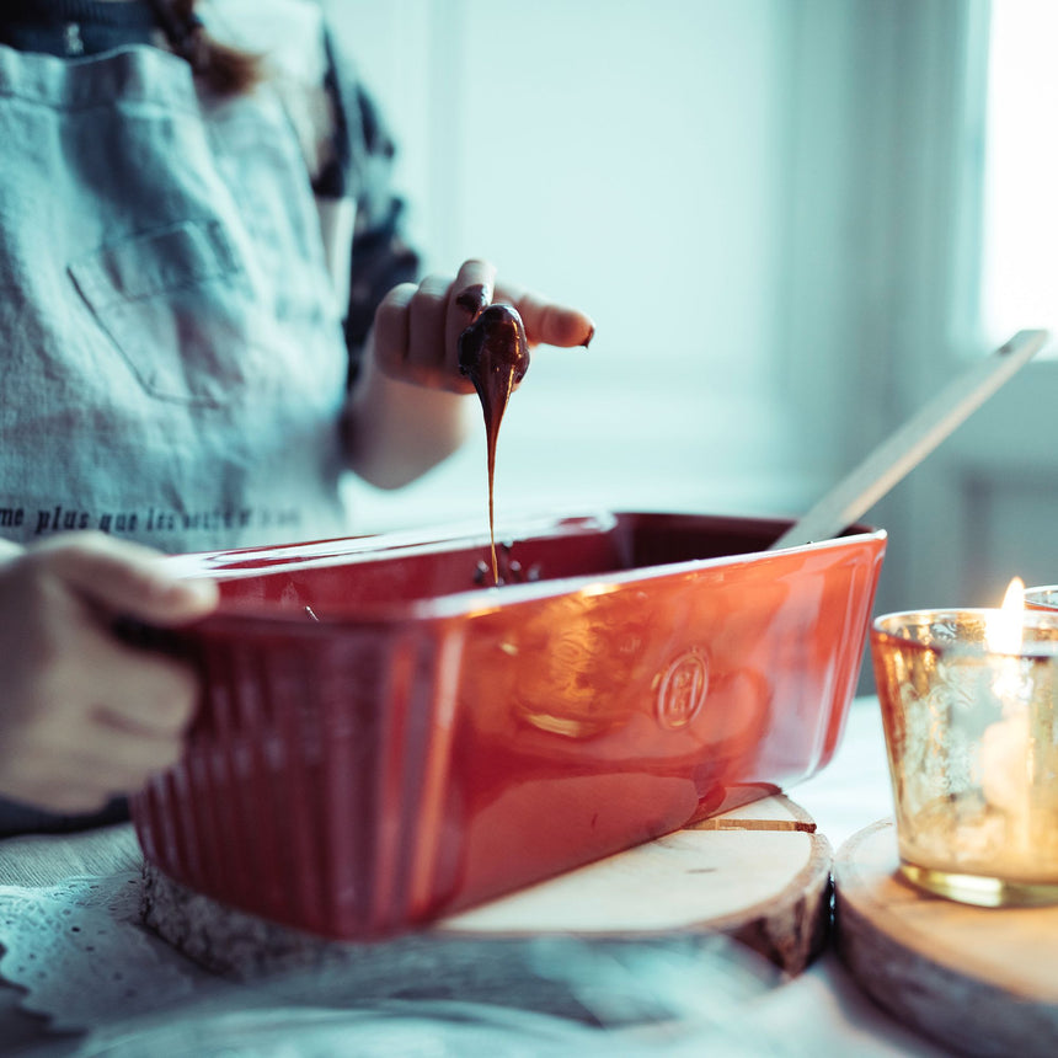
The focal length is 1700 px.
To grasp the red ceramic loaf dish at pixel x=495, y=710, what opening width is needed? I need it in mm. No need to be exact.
108
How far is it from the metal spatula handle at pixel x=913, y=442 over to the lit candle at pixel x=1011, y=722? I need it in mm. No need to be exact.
191
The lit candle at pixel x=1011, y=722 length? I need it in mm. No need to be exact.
84
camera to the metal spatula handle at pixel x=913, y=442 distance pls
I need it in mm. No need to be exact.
690
